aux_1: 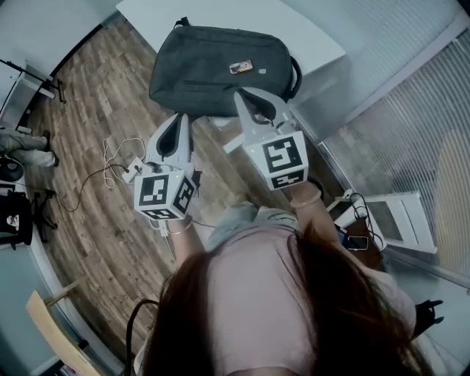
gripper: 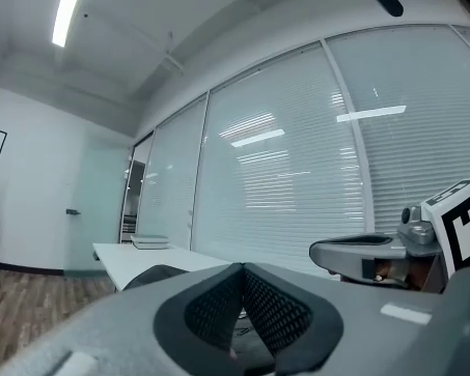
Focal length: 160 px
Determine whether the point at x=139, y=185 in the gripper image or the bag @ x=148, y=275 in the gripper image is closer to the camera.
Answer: The bag @ x=148, y=275 in the gripper image
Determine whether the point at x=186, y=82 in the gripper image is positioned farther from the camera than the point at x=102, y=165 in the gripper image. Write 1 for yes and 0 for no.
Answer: 0
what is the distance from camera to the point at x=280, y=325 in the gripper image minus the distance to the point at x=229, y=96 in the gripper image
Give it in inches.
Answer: Roughly -47.3 in
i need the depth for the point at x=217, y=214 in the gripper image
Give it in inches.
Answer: Roughly 41.1 in
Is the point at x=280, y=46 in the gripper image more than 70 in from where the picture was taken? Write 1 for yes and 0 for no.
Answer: 0
